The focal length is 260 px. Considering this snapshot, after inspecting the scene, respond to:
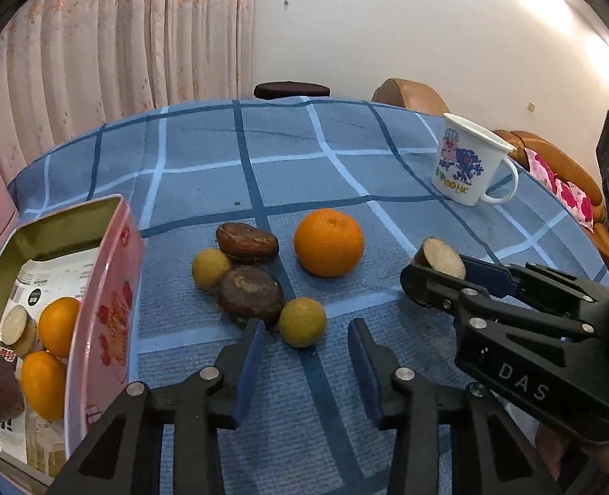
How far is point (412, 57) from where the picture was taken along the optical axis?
65.20 inches

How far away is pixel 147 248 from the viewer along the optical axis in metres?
0.173

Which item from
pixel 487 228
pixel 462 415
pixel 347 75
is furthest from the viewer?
pixel 347 75

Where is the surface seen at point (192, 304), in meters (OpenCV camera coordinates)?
(-0.069, 0.035, 0.143)

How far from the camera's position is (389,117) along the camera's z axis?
13.75 inches

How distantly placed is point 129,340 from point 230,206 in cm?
13.8

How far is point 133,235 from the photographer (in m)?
0.152

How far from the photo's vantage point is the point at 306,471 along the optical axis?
0.083m

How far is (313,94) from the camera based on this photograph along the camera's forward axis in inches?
66.32

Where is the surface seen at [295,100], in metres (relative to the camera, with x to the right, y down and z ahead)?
(-0.013, -0.217, 0.332)

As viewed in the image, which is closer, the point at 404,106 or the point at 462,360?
the point at 462,360

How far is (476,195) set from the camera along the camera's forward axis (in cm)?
25.8

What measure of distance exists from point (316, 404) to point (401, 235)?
5.82 inches

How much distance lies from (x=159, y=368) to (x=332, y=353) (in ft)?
0.318

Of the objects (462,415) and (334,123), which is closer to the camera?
(462,415)

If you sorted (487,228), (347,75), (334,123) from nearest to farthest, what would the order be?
(487,228) < (334,123) < (347,75)

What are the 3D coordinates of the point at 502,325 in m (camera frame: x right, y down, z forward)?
(0.069, 0.026, 0.066)

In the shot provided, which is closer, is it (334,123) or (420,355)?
(420,355)

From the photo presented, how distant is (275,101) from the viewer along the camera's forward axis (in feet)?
1.067

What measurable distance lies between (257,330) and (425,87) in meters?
1.590

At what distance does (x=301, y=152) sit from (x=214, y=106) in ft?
0.464

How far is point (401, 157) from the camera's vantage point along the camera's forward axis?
0.328 metres

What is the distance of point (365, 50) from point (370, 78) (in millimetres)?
289
